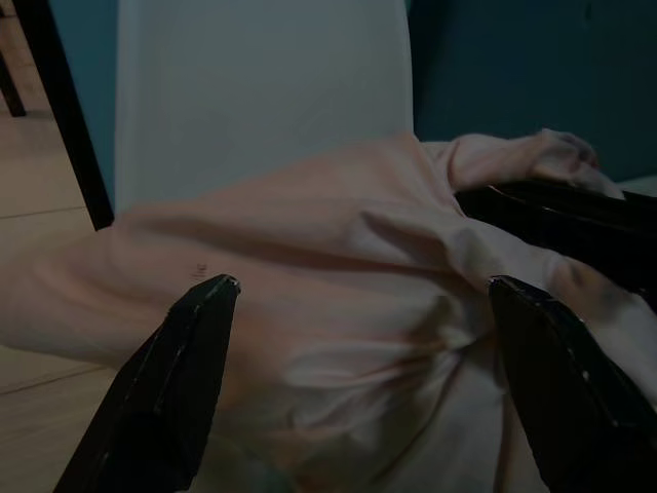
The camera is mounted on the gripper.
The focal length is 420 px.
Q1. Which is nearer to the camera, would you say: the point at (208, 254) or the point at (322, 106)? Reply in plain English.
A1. Should be the point at (208, 254).

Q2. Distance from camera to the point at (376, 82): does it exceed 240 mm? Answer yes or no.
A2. yes

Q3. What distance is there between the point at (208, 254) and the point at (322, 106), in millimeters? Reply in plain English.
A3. They're about 391 mm apart.

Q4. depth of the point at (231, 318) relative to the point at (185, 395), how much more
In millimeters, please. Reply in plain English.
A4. Just about 30 mm.

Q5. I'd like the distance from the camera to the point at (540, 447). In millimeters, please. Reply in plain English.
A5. The point at (540, 447) sits about 87 mm away.

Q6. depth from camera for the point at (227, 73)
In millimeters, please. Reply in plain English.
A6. Roughly 433 mm.

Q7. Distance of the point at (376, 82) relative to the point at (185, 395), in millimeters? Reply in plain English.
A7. Straight line: 501 mm.

